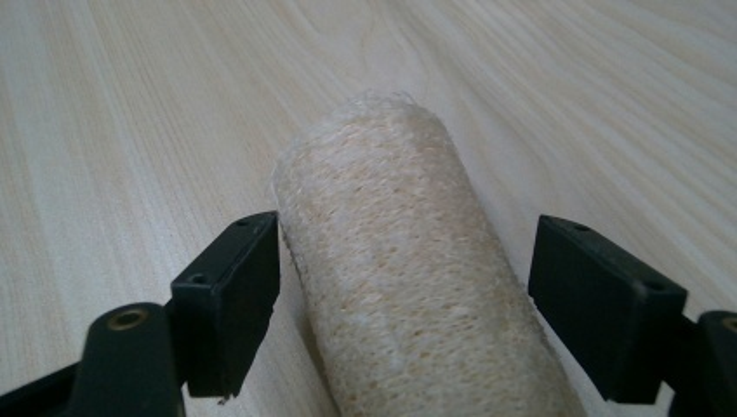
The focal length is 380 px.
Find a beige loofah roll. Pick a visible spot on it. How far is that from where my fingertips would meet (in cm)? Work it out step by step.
Where the fingertips would meet: at (397, 230), depth ≈ 11.2 cm
Beige loofah roll: at (437, 351), depth ≈ 6.5 cm
Ahead = object depth - fingertip depth = 6.5 - 11.2 = -4.7 cm
Right of the fingertips ≈ 0.3 cm
Down from the fingertips ≈ 1.8 cm
Total distance = √(ahead² + right² + down²) = √((-4.7)² + 0.3² + 1.8²) = 5.0 cm
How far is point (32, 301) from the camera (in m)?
0.118
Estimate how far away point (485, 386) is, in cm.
6.2
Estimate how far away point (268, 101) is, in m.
0.149
